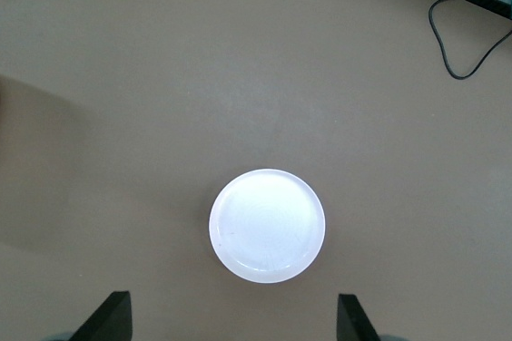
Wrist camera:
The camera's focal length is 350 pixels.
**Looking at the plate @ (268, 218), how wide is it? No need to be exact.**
About 184 mm across.

